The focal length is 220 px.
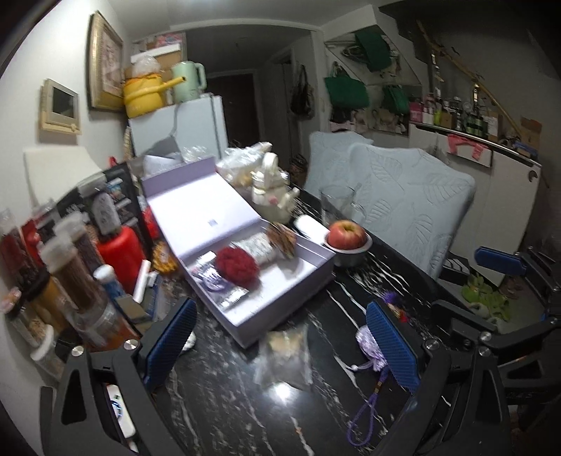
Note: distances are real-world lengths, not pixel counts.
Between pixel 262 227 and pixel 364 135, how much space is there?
2168mm

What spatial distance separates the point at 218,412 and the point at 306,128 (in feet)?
8.552

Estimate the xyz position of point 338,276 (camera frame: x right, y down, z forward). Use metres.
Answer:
(0.117, 0.077, 0.411)

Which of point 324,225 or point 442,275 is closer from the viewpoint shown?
point 324,225

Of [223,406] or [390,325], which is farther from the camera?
[223,406]

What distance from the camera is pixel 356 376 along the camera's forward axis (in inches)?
9.25

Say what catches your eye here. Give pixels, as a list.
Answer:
- clear bag (285, 354)

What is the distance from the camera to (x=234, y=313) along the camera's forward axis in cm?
35.1

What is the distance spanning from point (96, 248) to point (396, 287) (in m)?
0.543

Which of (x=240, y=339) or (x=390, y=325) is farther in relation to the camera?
(x=240, y=339)

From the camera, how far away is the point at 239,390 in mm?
234

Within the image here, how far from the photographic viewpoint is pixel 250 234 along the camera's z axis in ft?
1.704

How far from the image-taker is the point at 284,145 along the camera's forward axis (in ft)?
10.732

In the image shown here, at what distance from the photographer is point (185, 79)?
749 mm

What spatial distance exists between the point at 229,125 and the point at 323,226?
3662 mm

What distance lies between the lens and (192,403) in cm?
21.2

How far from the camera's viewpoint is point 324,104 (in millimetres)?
1769

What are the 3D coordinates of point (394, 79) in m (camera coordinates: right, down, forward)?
(1.417, -1.939, 1.828)
